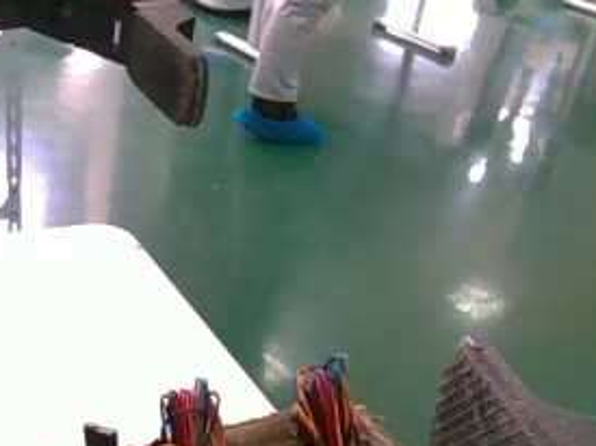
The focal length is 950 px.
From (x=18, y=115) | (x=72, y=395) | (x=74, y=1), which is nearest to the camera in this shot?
(x=74, y=1)

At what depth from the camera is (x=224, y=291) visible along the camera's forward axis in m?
2.37

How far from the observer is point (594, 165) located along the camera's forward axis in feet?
11.29

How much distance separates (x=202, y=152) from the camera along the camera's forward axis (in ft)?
10.16

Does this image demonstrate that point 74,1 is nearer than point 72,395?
Yes

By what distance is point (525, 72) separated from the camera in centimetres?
425.4

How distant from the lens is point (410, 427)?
6.696 ft

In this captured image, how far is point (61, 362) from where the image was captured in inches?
36.73

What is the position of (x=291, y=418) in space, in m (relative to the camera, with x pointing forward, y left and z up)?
(0.536, 0.005, -0.110)

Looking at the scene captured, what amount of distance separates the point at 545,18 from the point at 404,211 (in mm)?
2412

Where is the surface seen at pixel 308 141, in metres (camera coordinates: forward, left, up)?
(3.288, -0.017, 0.267)

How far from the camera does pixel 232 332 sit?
2225mm

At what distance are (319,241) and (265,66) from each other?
0.74 meters

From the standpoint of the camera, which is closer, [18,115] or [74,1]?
[74,1]

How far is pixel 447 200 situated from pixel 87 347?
219.2cm

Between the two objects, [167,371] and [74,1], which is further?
[167,371]

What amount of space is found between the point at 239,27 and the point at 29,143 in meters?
1.46

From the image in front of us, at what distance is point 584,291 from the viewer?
268.2 centimetres

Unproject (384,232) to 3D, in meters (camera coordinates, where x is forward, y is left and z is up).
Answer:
(2.797, -0.223, -0.032)

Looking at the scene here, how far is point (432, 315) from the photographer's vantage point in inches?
96.35

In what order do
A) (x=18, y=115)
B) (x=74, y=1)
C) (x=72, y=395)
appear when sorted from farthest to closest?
(x=18, y=115)
(x=72, y=395)
(x=74, y=1)

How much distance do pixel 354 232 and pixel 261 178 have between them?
38.0cm

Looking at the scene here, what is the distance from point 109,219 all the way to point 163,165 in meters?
0.41
